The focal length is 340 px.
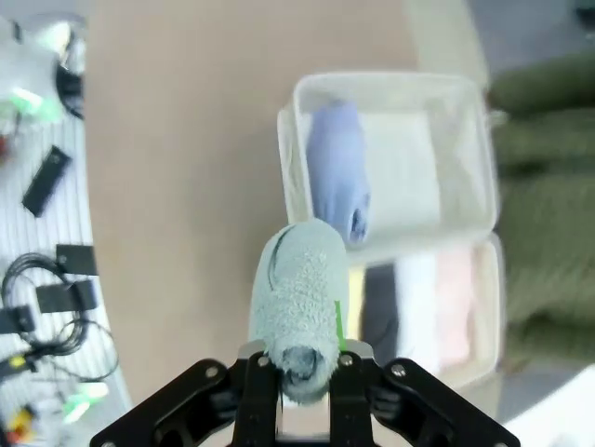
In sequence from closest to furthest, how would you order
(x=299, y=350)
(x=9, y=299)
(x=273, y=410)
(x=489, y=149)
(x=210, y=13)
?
(x=273, y=410) < (x=299, y=350) < (x=489, y=149) < (x=210, y=13) < (x=9, y=299)

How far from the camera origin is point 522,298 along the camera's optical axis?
513 millimetres

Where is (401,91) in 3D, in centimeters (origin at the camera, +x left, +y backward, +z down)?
(-14.7, -43.7, -19.9)

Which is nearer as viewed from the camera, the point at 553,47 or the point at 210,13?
the point at 210,13

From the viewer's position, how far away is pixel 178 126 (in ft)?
1.574

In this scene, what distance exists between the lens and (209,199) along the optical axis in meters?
0.495

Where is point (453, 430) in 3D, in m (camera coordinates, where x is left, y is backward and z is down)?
(-0.043, -0.074, 0.054)

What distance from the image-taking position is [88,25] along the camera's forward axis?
43.4cm

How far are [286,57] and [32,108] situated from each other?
0.552 metres

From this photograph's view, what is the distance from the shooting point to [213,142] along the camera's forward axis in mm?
491

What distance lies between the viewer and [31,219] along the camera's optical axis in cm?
56.5

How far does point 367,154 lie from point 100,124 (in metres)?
0.436

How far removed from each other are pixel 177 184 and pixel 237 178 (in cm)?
9.3

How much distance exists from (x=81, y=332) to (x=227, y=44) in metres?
0.631

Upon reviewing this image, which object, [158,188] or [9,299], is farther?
[9,299]

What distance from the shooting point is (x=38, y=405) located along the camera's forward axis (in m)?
0.555

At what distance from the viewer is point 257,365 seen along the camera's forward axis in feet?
0.339

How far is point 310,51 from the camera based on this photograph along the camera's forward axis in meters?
0.507

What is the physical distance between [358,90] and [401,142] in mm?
149

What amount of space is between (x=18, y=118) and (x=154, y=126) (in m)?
0.396

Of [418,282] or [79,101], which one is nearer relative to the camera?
[418,282]

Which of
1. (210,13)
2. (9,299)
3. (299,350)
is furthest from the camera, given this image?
(9,299)

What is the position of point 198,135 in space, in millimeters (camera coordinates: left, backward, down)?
(152, -486, -147)
